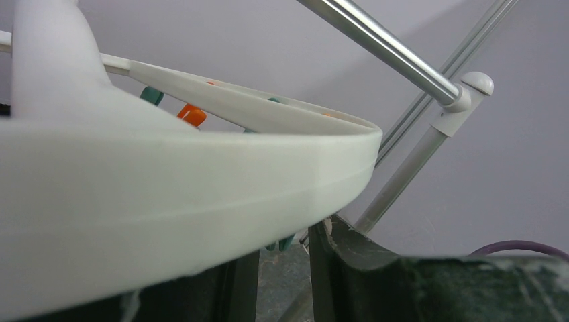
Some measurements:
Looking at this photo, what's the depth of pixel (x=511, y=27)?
64.7 cm
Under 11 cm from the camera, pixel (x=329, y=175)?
yes
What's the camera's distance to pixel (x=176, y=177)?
5.1 cm
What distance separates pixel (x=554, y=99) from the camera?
56.6 cm
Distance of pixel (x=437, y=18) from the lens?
63.1 cm
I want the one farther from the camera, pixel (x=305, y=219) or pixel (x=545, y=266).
pixel (x=305, y=219)
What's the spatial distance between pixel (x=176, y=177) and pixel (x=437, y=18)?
74.7 cm
